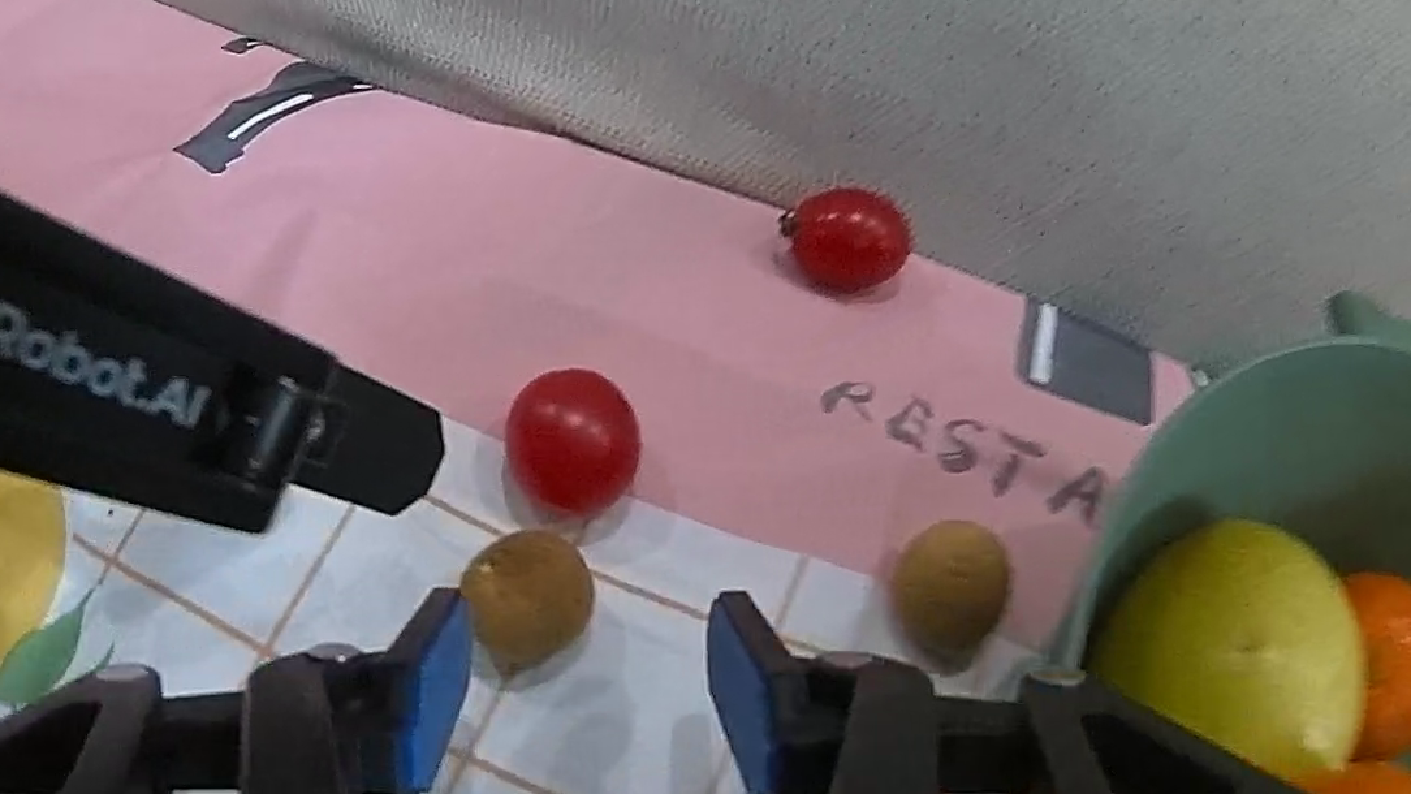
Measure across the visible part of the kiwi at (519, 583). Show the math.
Real size ≈ 2.5 cm
Opposite edges: (496, 541), (559, 654)
Size in the image = √((559 - 496)² + (654 - 541)²) = 129 px
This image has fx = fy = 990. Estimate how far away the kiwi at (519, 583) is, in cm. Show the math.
Depth = focal length · real size / size in the image = 990 · 2.5 / 129 = 19.2 cm
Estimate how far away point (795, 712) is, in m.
0.097
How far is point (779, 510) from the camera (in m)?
0.210
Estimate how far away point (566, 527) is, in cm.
20.7
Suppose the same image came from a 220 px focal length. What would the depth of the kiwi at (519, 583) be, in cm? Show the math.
Depth = focal length · real size / size in the image = 220 · 2.5 / 129 = 4.3 cm
